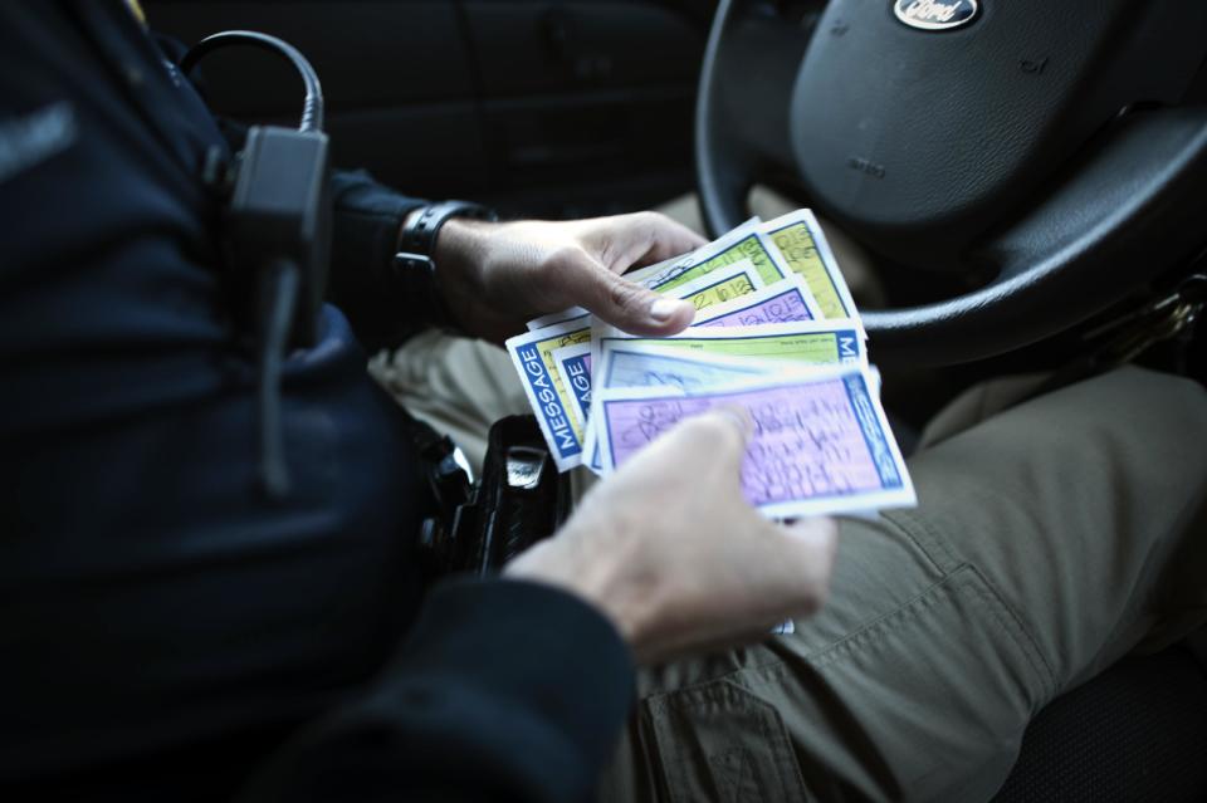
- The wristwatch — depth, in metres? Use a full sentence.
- Looking through the camera, the wristwatch is about 0.503 metres away.
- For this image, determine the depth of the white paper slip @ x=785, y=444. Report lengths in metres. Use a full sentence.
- In camera coordinates, the white paper slip @ x=785, y=444 has a depth of 0.401 metres.
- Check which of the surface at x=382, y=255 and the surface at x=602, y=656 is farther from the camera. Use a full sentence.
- Of the pair the surface at x=382, y=255 and the surface at x=602, y=656, the one farther out is the surface at x=382, y=255.
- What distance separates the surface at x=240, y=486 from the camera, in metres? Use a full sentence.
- Relative to the camera, the surface at x=240, y=486 sits at a depth of 0.306 metres.
